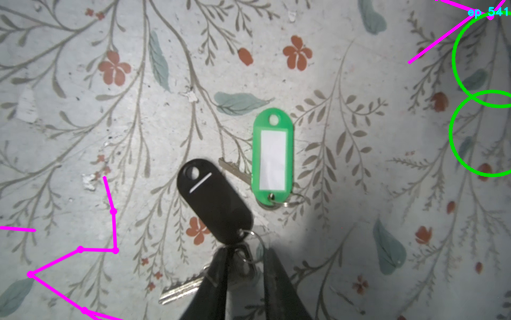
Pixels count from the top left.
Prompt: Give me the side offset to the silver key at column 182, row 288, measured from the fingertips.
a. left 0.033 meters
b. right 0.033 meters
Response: a

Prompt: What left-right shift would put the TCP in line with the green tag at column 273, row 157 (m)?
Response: Right 0.016 meters

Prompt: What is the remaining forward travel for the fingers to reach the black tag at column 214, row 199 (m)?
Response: 0.014 meters

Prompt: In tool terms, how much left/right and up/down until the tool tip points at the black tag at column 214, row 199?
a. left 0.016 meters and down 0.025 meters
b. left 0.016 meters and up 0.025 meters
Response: b

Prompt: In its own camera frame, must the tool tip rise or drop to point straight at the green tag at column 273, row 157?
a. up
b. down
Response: a

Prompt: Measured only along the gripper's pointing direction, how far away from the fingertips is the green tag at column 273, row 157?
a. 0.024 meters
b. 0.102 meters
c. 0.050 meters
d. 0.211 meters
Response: a

